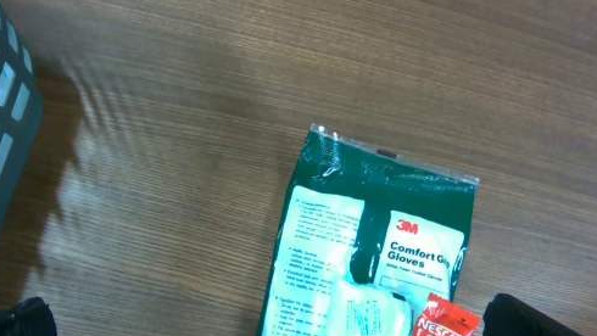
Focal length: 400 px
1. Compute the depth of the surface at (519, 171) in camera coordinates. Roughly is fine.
33 centimeters
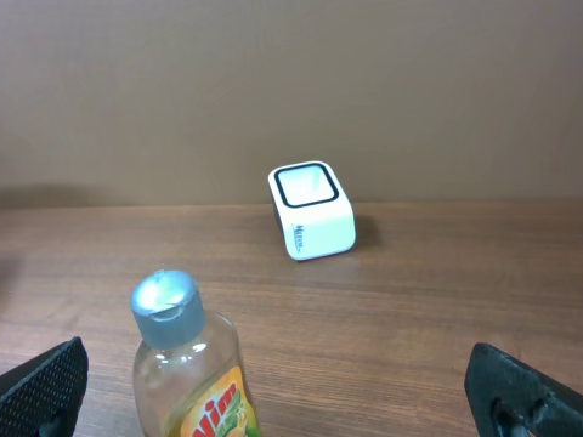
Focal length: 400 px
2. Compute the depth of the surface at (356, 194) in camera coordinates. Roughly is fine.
64 centimeters
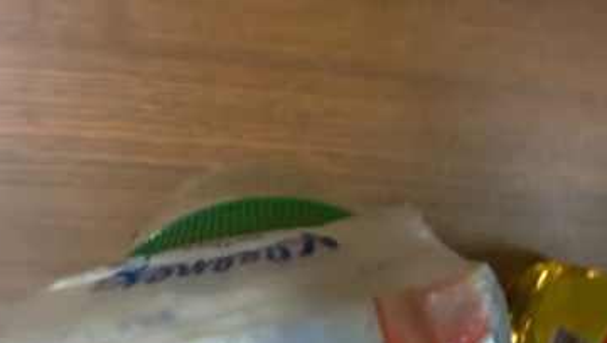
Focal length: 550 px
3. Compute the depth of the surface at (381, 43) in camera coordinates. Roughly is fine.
29 centimeters
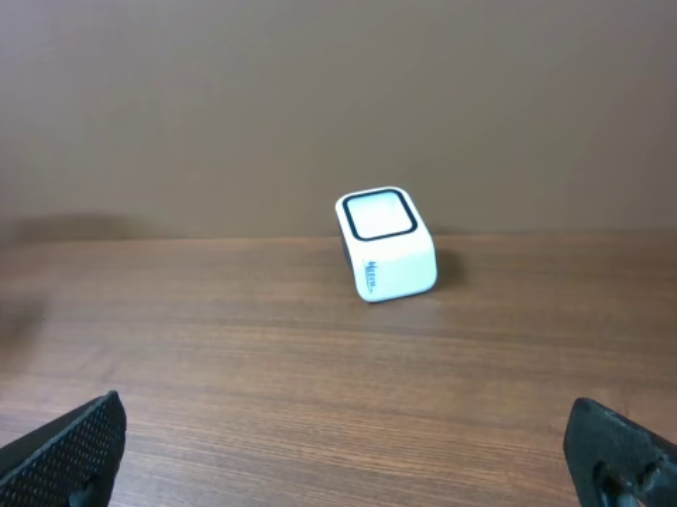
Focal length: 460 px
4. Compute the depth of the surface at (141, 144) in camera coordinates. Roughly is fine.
70 centimeters
